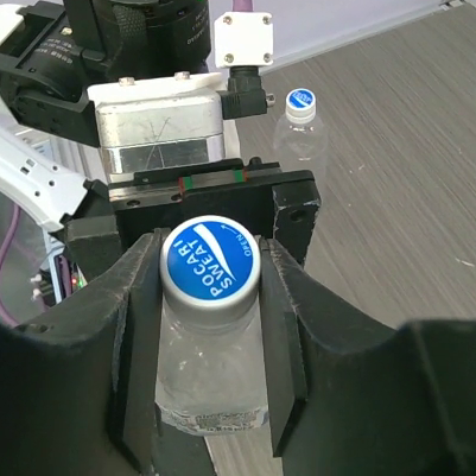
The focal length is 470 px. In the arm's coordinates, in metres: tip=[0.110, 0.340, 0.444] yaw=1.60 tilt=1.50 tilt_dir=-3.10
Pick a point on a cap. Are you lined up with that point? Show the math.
Cap: pixel (211, 255)
Where the gripper would land if it went straight down: (213, 246)
Offset right in the image ~ 0.003 m
Offset up in the image ~ -0.012 m
Image right, in the arm's axes = (cos(yaw), sin(yaw)) = (cos(1.60), sin(1.60)) = (-0.029, 1.000)
Image up, in the arm's axes = (-sin(yaw), cos(yaw)) = (-1.000, -0.029)
Move = offset right * image right + offset up * image up = 0.003 * (-0.029, 1.000) + (-0.012) * (-1.000, -0.029) = (0.012, 0.003) m
Goal = tip + move = (0.110, 0.340) + (0.012, 0.003) = (0.122, 0.343) m
Distance to move = sqrt(0.012**2 + 0.003**2) = 0.012 m
Lined up (within 0.02 m)? 0.012 < 0.02, so yes
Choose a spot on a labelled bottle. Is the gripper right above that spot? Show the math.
Labelled bottle: pixel (300, 137)
Where the gripper would land if it went straight down: (213, 246)
Offset right in the image ~ 0.059 m
Offset up in the image ~ 0.264 m
Image right, in the arm's axes = (cos(yaw), sin(yaw)) = (cos(1.60), sin(1.60)) = (-0.029, 1.000)
Image up, in the arm's axes = (-sin(yaw), cos(yaw)) = (-1.000, -0.029)
Move = offset right * image right + offset up * image up = 0.059 * (-0.029, 1.000) + 0.264 * (-1.000, -0.029) = (-0.266, 0.051) m
Goal = tip + move = (0.110, 0.340) + (-0.266, 0.051) = (-0.156, 0.391) m
Distance to move = sqrt((-0.266)**2 + 0.051**2) = 0.271 m
Lined up (within 0.02 m)? 0.271 >= 0.02, so no
